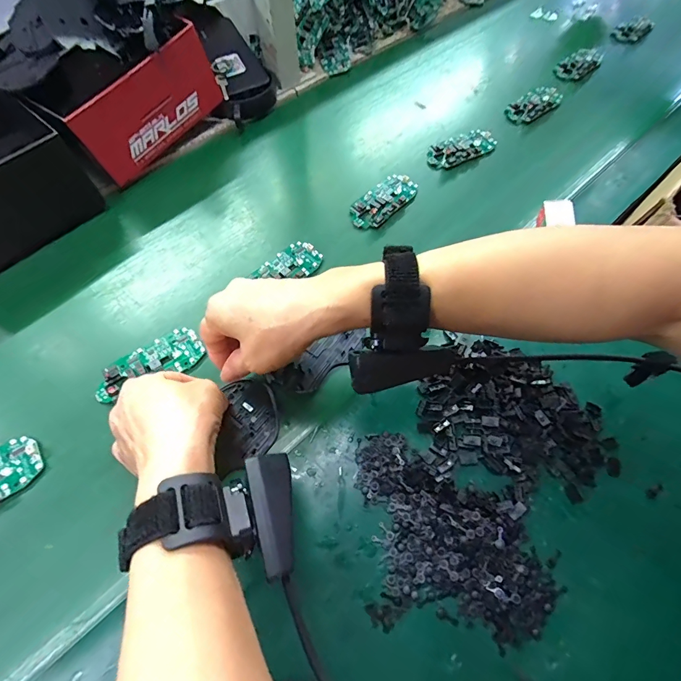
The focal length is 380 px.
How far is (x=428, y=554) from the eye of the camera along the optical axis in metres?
0.277

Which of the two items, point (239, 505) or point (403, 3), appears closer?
point (239, 505)

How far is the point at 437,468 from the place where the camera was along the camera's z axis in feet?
0.997

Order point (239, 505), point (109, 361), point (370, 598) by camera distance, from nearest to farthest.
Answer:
point (239, 505) → point (370, 598) → point (109, 361)

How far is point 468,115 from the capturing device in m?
0.550

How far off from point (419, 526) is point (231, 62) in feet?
2.025

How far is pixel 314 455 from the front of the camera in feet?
1.021

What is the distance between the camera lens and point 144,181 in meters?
0.486

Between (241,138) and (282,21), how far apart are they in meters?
0.152

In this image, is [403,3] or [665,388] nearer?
[665,388]

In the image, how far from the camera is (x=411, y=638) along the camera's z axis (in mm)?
259

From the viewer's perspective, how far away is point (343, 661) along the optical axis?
0.830 feet

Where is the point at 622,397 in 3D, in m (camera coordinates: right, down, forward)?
(0.245, 0.050, 0.331)

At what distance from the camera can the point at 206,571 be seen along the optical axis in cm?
18.0

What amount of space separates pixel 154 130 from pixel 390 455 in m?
0.461

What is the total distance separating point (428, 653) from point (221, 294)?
284 millimetres

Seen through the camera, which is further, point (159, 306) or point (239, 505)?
point (159, 306)

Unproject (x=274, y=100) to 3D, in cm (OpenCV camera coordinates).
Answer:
(-9.6, -34.7, 55.1)

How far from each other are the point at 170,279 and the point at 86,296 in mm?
87

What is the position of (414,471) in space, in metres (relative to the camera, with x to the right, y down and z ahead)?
(0.058, 0.103, 0.300)

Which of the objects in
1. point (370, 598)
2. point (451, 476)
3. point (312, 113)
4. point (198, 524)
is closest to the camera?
point (198, 524)

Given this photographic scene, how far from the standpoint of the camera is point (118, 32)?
1.363 ft

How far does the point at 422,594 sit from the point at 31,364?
390 millimetres
